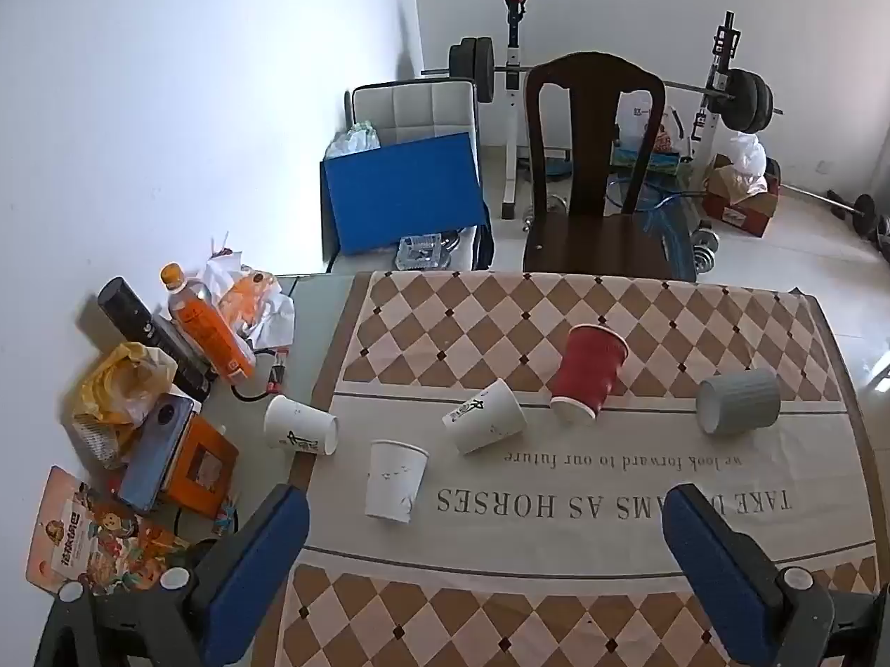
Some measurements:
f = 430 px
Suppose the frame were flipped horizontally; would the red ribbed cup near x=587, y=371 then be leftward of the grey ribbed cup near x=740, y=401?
no
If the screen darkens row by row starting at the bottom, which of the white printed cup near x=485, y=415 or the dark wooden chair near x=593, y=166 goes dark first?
the white printed cup
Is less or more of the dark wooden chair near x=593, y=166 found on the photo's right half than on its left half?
more
